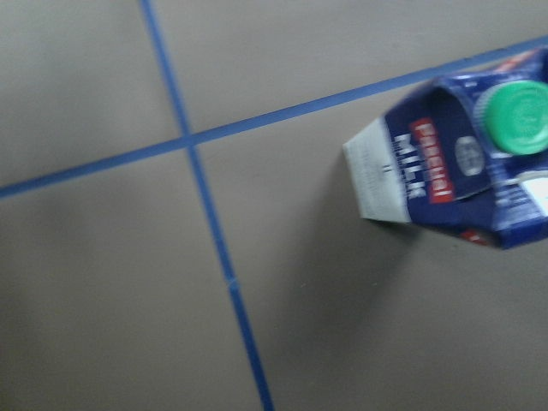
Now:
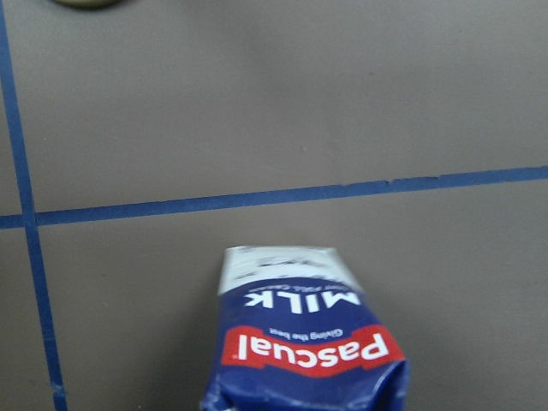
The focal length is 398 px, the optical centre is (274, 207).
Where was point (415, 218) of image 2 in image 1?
hidden
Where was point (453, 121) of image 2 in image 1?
out of view
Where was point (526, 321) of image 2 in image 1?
out of view
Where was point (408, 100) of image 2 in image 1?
out of view
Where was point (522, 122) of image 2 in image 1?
out of view
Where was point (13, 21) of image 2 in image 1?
out of view
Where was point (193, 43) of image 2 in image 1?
out of view
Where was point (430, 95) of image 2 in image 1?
out of view
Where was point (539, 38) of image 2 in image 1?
out of view
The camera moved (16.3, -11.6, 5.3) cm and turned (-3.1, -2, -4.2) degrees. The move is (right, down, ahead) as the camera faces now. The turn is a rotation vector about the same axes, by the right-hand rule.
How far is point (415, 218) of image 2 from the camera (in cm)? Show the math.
In image 1: hidden, so can't triangulate
Depth by eye ≈ 29.4 cm
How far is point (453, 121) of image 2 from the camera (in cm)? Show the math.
In image 1: out of view, so can't triangulate
Depth by eye ≈ 28.6 cm
